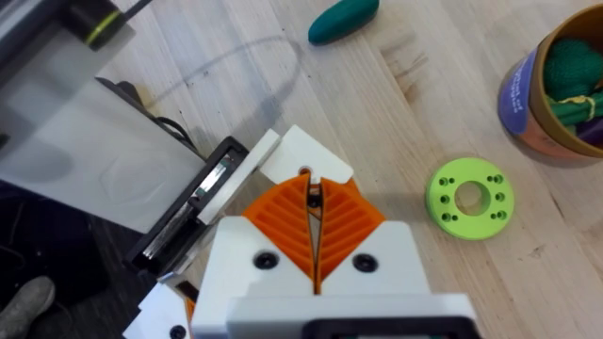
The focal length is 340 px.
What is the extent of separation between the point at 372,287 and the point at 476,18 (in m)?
0.369

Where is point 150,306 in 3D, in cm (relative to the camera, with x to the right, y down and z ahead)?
(-9.5, 8.7, 21.2)

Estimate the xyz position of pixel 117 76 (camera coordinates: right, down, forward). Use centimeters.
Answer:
(-22.3, -10.4, 40.7)

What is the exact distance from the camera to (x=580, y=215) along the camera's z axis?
0.367 m

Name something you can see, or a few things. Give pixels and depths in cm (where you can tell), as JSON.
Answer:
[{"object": "green vegetable", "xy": [344, 20], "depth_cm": 36.2}, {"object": "brown bucket", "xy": [556, 86], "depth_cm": 32.6}, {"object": "lime-green ring", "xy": [468, 199]}]

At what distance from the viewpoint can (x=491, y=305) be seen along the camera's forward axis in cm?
37.2

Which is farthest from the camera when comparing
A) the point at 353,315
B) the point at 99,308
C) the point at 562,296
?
the point at 99,308

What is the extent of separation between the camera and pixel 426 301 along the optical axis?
0.096 meters

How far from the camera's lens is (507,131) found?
37.2 cm

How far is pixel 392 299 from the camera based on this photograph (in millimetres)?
97

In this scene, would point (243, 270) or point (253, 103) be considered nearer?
point (243, 270)

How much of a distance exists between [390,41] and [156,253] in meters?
0.317

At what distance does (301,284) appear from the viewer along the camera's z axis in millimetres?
111

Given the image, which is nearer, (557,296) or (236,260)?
(236,260)

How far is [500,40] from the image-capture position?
37.2 centimetres

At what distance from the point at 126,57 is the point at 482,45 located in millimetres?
405

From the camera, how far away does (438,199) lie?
35.8 cm

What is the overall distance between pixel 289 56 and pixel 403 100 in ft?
0.449
